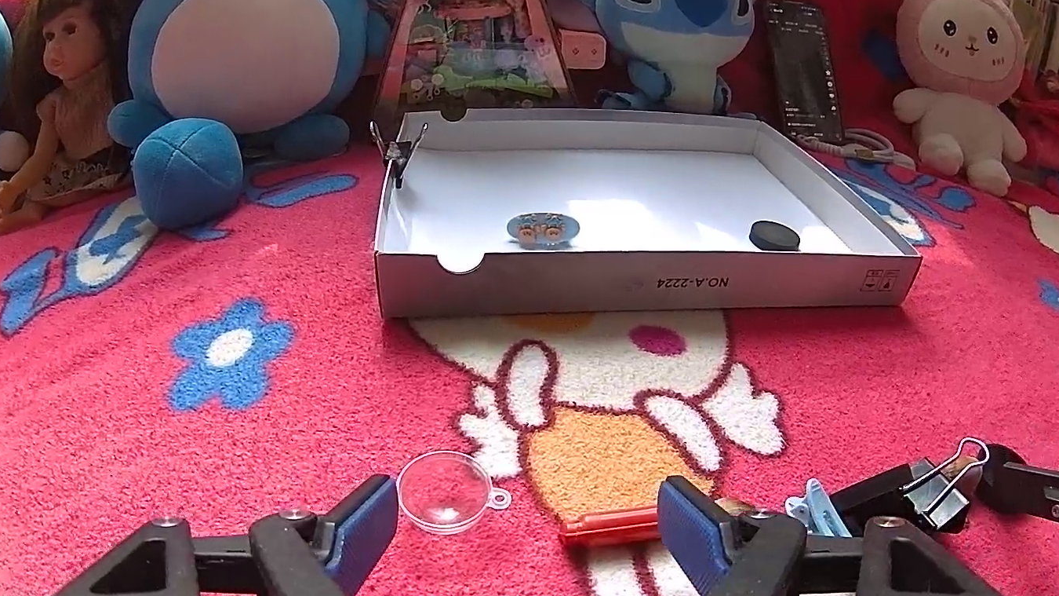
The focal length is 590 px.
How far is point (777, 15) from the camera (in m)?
0.519
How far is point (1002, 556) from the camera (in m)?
0.170
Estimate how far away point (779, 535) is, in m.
0.091
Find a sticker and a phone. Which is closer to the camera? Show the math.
Sticker: pixel (543, 226), depth ≈ 32.0 cm
Phone: pixel (802, 68), depth ≈ 53.1 cm
Compare the depths: 32.0 < 53.1
Answer: sticker
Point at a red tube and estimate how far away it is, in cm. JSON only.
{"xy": [610, 524], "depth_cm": 17.9}
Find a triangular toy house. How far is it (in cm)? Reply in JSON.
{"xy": [471, 4], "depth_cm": 42.0}
